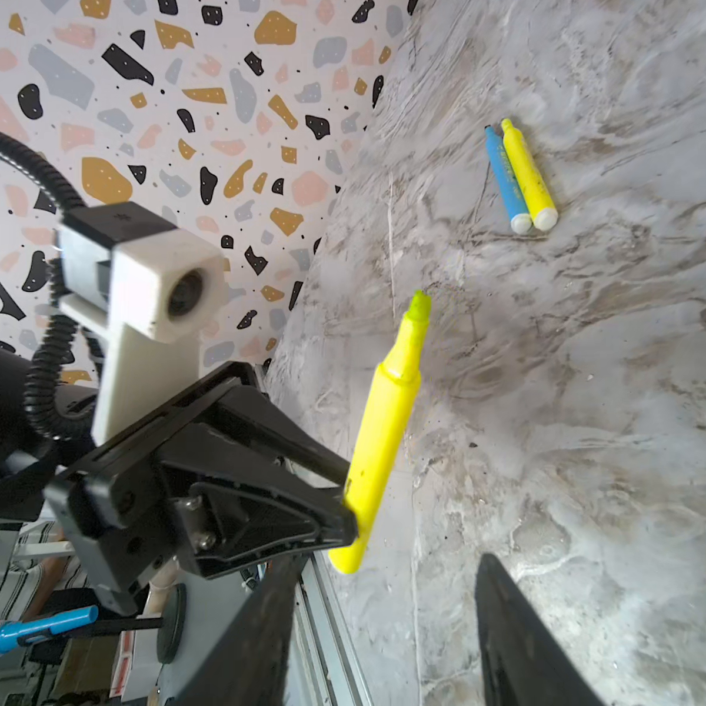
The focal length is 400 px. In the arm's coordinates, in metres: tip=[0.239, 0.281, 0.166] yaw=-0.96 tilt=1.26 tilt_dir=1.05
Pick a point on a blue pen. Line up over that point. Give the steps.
Blue pen: at (500, 165)
Where the gripper would land: (656, 594)
Gap right in the image: about -0.008 m
Gap up in the image: about 0.273 m
Image right, in the arm's axes = (cos(yaw), sin(yaw)) = (cos(-0.96), sin(-0.96)) = (0.574, -0.819)
Image up, in the arm's axes = (-sin(yaw), cos(yaw)) = (0.819, 0.574)
Move = gap right * image right + gap up * image up = -0.008 * (0.574, -0.819) + 0.273 * (0.819, 0.574) = (0.219, 0.163) m
Goal = tip + move = (0.239, 0.281) + (0.219, 0.163) = (0.458, 0.444) m
Distance to move = sqrt(0.219^2 + 0.163^2) = 0.273 m
Lined up to begin with (within 0.02 m)? 0.273 >= 0.02, so no
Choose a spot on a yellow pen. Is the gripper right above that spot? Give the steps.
Yellow pen: at (395, 386)
Where the gripper would land: (656, 594)
Gap right in the image: about 0.002 m
Gap up in the image: about 0.048 m
Image right, in the arm's axes = (cos(yaw), sin(yaw)) = (cos(-0.96), sin(-0.96)) = (0.574, -0.819)
Image up, in the arm's axes = (-sin(yaw), cos(yaw)) = (0.819, 0.574)
Move = gap right * image right + gap up * image up = 0.002 * (0.574, -0.819) + 0.048 * (0.819, 0.574) = (0.040, 0.026) m
Goal = tip + move = (0.239, 0.281) + (0.040, 0.026) = (0.279, 0.307) m
Distance to move = sqrt(0.040^2 + 0.026^2) = 0.048 m
Lined up (within 0.02 m)? 0.048 >= 0.02, so no
